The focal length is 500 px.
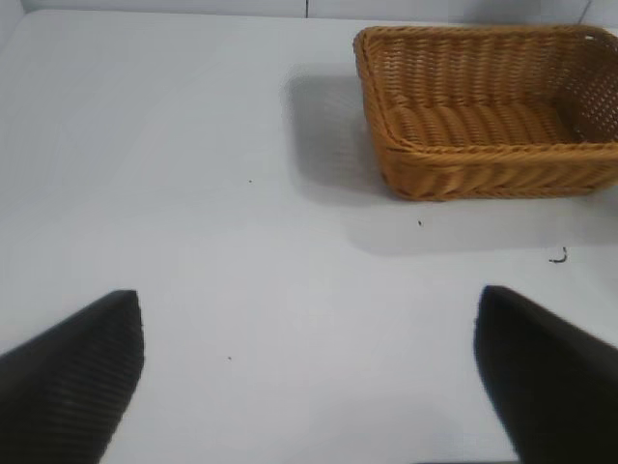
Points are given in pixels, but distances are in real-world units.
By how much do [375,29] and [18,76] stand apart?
0.402 metres

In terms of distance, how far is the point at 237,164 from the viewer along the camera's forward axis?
50.1cm

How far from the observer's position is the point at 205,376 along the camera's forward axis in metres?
0.366

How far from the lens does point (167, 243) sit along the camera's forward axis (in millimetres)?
437

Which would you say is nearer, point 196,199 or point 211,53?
point 196,199

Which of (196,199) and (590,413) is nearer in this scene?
(590,413)

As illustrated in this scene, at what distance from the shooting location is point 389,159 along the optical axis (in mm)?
428

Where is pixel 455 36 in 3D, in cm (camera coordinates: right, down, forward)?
(14.6, -19.1, 52.4)

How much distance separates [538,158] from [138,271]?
1.124ft

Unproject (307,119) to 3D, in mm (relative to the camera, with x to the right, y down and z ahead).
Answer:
(-8, -111, 553)

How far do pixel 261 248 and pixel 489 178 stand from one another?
21.1cm

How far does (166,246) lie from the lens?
1.427ft

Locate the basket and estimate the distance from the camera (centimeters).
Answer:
[483, 174], 43.6 centimeters

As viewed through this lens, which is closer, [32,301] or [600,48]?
[32,301]

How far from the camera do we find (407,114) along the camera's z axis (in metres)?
0.549

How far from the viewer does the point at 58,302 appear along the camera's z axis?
1.305 feet

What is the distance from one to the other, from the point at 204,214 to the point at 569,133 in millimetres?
399

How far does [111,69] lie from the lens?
58.7cm
